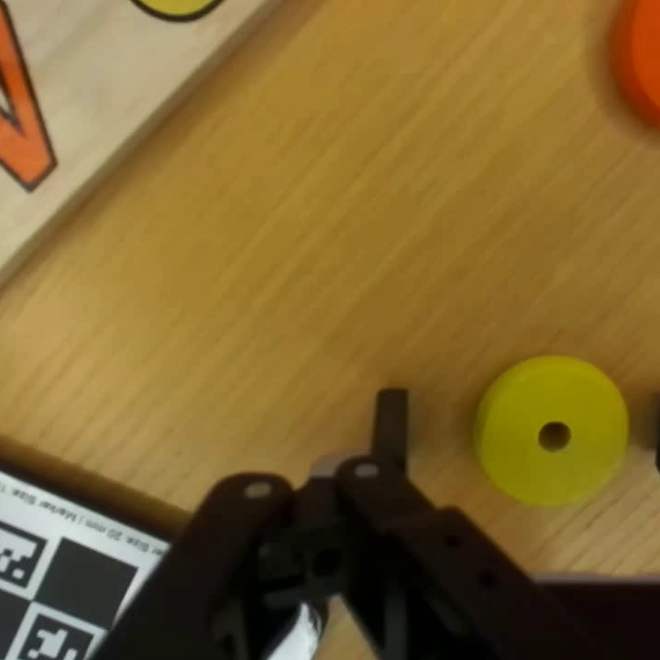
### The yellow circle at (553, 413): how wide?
3.6 centimeters or so.

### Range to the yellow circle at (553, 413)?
The depth is 15.6 centimeters.

